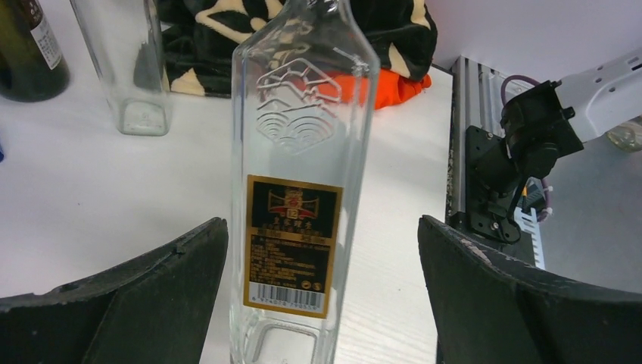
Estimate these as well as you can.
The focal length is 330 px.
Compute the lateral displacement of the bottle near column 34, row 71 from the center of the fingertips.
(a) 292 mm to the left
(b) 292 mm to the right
a
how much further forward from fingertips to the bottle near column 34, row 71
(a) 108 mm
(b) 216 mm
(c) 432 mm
b
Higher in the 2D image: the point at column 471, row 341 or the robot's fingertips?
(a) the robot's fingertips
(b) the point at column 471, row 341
a
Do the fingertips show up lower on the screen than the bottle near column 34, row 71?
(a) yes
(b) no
a
